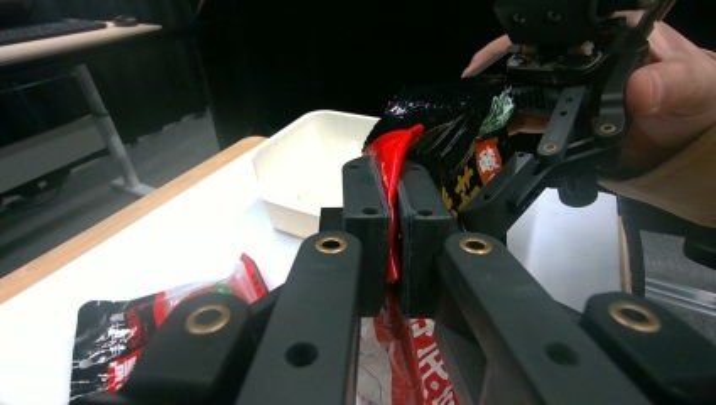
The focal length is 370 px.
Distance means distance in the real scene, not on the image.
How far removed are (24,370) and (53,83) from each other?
1943mm

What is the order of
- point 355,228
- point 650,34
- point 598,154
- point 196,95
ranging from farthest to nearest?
point 196,95 > point 650,34 > point 598,154 > point 355,228

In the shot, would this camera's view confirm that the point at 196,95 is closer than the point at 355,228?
No

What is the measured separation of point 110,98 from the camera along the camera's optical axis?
6.592 feet

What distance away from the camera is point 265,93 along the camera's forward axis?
1385 millimetres

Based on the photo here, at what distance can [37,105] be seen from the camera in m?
1.663

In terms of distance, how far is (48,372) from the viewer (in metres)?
0.284

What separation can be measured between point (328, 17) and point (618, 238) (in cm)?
103.6

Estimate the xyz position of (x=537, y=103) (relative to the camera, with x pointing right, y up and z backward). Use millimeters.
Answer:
(96, 53, -195)

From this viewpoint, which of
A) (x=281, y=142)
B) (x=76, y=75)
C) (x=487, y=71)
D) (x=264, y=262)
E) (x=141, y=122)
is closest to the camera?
(x=487, y=71)

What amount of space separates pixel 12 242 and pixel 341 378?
78.89 inches

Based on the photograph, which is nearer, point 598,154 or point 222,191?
point 598,154

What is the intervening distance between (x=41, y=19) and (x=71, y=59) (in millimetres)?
713

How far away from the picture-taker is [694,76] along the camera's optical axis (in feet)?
0.532

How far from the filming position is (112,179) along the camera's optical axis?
6.084 ft

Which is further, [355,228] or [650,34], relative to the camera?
[650,34]

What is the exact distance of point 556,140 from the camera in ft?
0.510

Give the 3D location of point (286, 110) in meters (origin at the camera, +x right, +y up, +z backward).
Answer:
(-0.270, 0.348, -1.380)

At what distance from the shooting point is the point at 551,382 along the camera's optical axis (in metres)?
0.045

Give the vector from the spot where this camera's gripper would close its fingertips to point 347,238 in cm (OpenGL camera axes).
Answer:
(-0.7, -1.2, 3.0)

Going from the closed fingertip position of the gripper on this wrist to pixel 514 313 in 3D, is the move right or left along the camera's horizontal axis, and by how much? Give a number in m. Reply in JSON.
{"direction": "right", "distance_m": 0.020}

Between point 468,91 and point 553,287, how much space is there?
25.1 centimetres

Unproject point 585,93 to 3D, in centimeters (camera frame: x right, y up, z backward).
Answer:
(10.7, 5.2, -17.2)

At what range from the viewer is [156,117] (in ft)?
7.413

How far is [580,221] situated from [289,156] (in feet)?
1.096

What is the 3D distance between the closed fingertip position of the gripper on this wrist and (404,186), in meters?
0.015

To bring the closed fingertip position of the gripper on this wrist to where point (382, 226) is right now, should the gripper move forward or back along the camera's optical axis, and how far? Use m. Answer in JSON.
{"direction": "back", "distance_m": 0.025}
